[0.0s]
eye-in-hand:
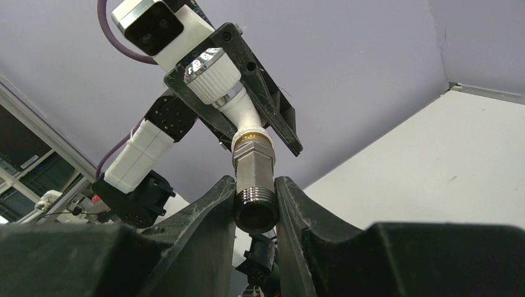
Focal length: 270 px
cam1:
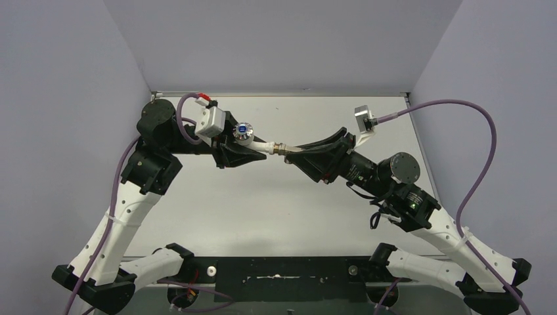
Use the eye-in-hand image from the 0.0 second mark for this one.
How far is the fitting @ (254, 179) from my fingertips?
About 2.2 centimeters straight-line.
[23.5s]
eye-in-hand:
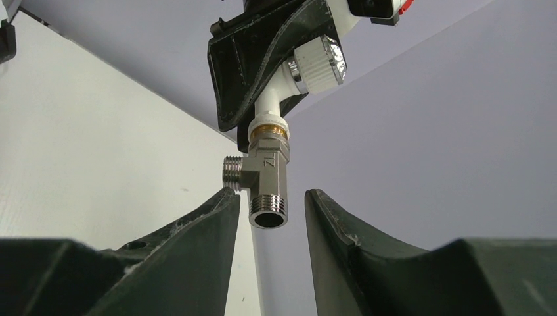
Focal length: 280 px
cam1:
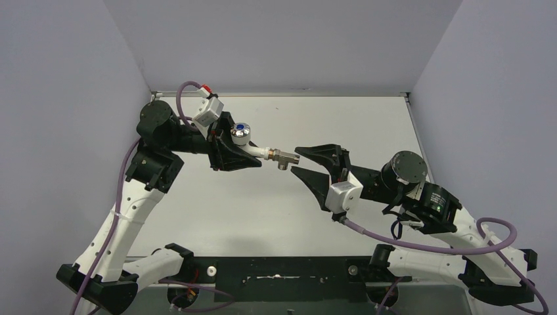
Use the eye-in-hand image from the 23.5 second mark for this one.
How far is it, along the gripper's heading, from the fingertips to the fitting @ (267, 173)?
The fitting @ (267, 173) is 1.6 centimeters ahead.
